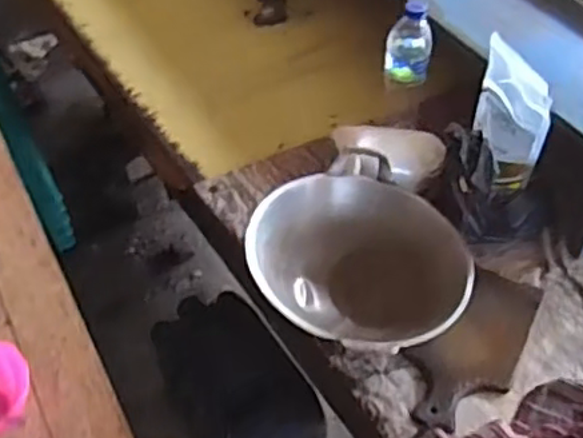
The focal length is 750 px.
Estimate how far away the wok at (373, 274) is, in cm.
96.7
